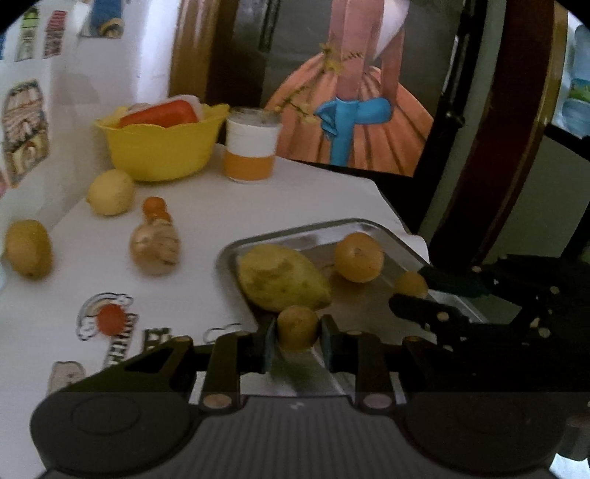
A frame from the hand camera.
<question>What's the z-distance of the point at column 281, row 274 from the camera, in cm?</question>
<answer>18.8 cm</answer>
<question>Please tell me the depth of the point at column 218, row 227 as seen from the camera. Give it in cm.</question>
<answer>30.1 cm</answer>
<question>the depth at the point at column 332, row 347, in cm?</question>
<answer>10.5 cm</answer>
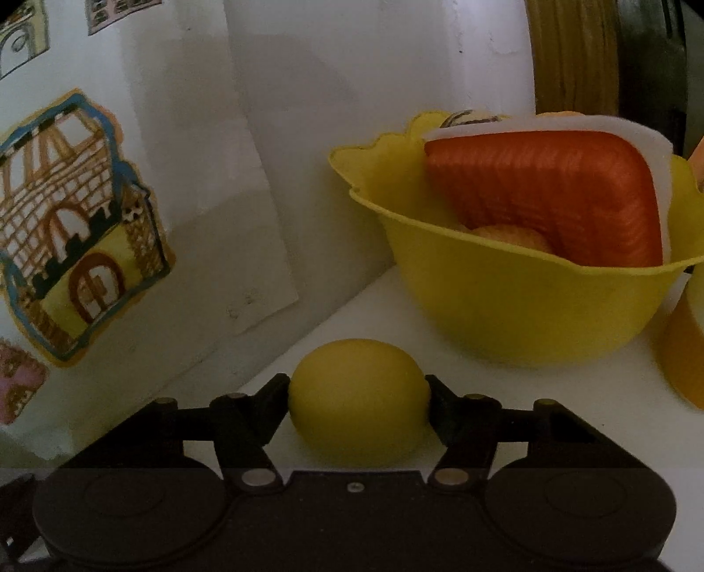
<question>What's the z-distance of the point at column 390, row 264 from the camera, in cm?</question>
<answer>25.1 cm</answer>
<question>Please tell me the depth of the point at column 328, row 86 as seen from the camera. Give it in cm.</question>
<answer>15.9 cm</answer>
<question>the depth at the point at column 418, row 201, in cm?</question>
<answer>21.5 cm</answer>
